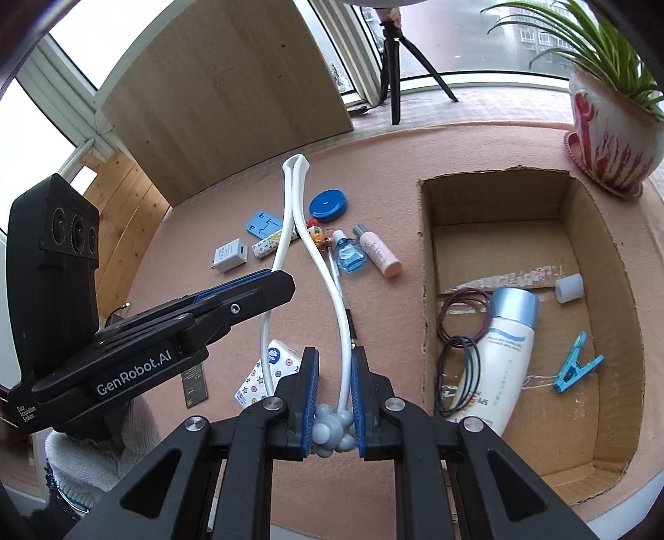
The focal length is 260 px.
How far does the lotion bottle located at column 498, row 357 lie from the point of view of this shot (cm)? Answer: 14.5 cm
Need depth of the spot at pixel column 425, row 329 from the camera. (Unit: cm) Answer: 14.9 cm
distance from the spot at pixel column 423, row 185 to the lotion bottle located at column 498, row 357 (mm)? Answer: 152 mm
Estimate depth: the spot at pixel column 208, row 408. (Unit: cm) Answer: 26.4 cm
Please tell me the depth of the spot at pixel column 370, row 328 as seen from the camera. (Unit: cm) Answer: 23.2 cm
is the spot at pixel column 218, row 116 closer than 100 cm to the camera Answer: yes
